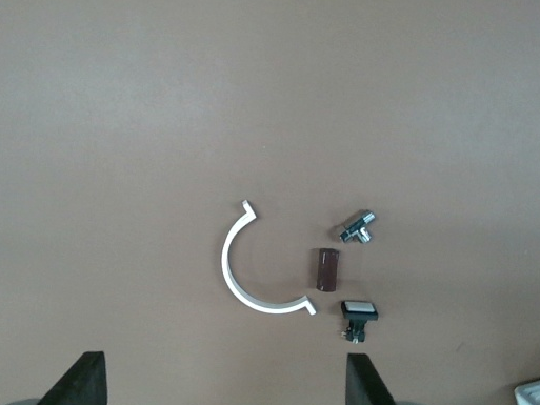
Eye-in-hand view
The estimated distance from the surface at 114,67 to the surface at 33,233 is 28.1 centimetres.
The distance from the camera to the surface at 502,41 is 59.2 centimetres.
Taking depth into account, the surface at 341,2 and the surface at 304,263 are 37.6 centimetres apart.
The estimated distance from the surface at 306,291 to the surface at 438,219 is 22.6 centimetres.
